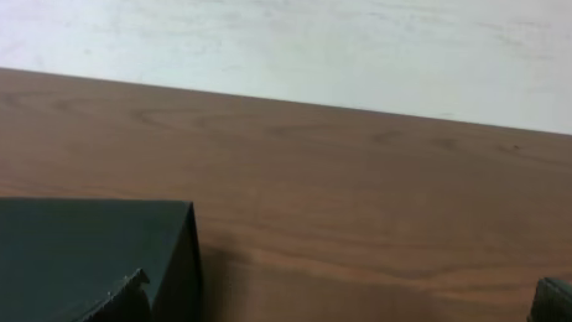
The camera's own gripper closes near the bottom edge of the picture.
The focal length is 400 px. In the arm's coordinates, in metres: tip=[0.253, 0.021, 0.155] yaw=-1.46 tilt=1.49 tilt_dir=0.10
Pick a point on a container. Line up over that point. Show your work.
Container: pixel (56, 252)
Going straight down, the gripper lands: below the image
Error right in the image: about -0.149 m
Error up in the image: about 0.099 m
Image right, in the arm's axes = (cos(yaw), sin(yaw)) = (cos(-1.46), sin(-1.46)) = (0.111, -0.994)
Image up, in the arm's axes = (-sin(yaw), cos(yaw)) = (0.994, 0.111)
Move = error right * image right + error up * image up = -0.149 * (0.111, -0.994) + 0.099 * (0.994, 0.111) = (0.082, 0.159) m
New position = tip + move = (0.253, 0.021) + (0.082, 0.159) = (0.335, 0.180) m
Length of the move = sqrt(0.082^2 + 0.159^2) = 0.179 m
Lined up before moving (within 0.02 m)? 0.179 >= 0.02, so no
